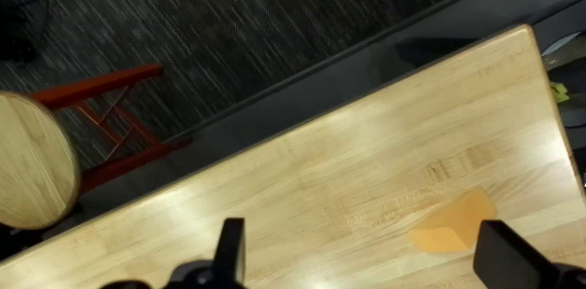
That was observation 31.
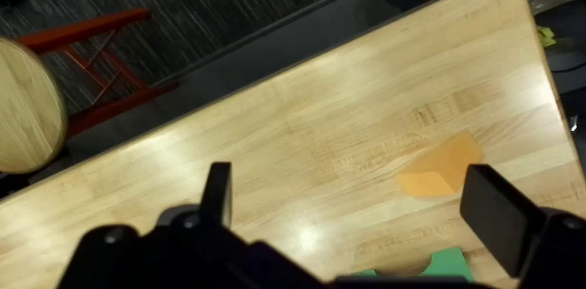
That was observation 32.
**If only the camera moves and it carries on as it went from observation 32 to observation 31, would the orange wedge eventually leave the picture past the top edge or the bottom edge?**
the bottom edge

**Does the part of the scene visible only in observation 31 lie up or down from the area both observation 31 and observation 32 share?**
up

